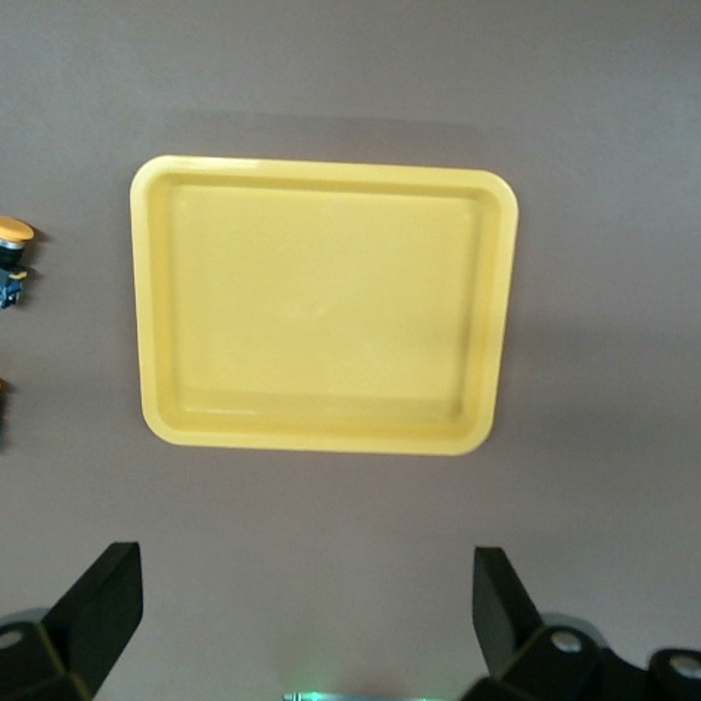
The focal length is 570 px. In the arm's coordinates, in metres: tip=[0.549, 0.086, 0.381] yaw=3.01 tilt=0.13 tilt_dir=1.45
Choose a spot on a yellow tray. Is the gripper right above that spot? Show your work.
Yellow tray: at (323, 300)
Going straight down, the gripper lands at: (335, 314)
Offset right in the picture ~ -0.011 m
Offset up in the picture ~ 0.014 m
Picture right, in the arm's axes = (cos(yaw), sin(yaw)) = (cos(3.01), sin(3.01)) = (-0.991, 0.131)
Picture up, in the arm's axes = (-sin(yaw), cos(yaw)) = (-0.131, -0.991)
Move = offset right * picture right + offset up * picture up = -0.011 * (-0.991, 0.131) + 0.014 * (-0.131, -0.991) = (0.009, -0.015) m
Goal = tip + move = (0.549, 0.086) + (0.009, -0.015) = (0.558, 0.071) m
Length of the move = sqrt(0.009**2 + (-0.015)**2) = 0.017 m
Lined up (within 0.02 m)? 0.017 < 0.02, so yes
